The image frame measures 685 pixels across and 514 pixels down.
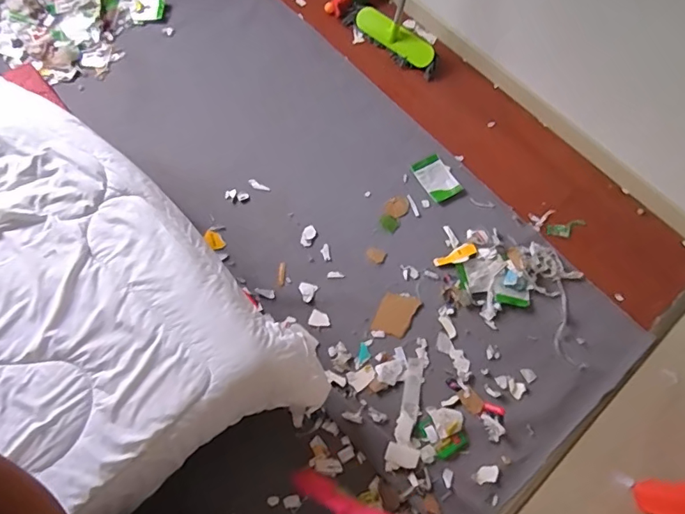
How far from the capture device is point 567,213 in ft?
5.58

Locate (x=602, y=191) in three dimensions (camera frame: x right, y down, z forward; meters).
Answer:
(0.911, -0.230, 1.728)

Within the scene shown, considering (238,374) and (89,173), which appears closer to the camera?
(238,374)

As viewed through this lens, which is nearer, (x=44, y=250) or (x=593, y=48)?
(x=44, y=250)

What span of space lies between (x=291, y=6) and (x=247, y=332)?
1.48 m

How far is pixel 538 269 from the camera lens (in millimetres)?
1598

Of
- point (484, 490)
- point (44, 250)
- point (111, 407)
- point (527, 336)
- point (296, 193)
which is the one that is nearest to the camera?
point (111, 407)

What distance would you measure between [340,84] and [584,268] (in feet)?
3.54

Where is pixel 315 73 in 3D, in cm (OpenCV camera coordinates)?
(-10.3, -69.3, 186.5)

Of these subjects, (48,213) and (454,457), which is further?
(454,457)

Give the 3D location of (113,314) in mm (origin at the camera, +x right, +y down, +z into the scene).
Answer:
(-531, 133, 1142)

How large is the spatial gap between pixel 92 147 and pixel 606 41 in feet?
5.38

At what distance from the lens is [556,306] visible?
1.57m

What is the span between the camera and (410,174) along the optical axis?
1.72 metres

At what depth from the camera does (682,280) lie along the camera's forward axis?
1.59 m

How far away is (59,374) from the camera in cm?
109.8

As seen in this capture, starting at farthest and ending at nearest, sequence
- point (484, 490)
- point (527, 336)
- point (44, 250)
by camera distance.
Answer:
point (527, 336) → point (484, 490) → point (44, 250)

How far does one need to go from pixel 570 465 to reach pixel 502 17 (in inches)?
59.00

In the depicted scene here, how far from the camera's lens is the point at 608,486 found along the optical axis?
4.560 ft

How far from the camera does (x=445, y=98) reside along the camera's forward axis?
183.9 cm

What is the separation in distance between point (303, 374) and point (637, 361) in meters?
1.04

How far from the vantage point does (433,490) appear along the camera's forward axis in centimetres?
134.5

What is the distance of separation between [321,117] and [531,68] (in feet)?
2.59
